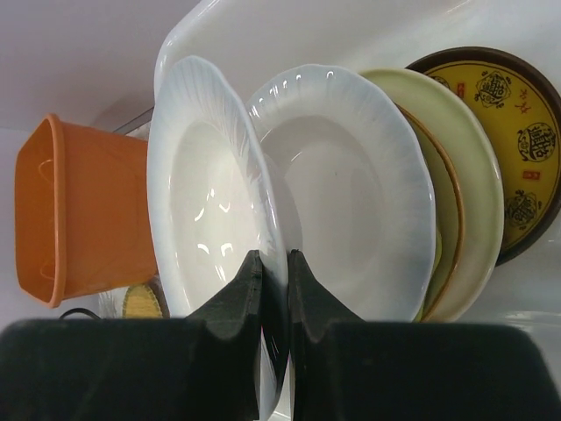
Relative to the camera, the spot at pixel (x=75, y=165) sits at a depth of 45.8 centimetres.
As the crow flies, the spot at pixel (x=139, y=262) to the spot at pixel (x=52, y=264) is 33.4 centimetres.
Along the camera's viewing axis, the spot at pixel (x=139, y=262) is 52.7 centimetres out.
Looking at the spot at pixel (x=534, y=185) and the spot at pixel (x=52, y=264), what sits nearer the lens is the spot at pixel (x=534, y=185).
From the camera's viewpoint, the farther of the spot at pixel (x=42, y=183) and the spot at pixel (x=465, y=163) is the spot at pixel (x=42, y=183).
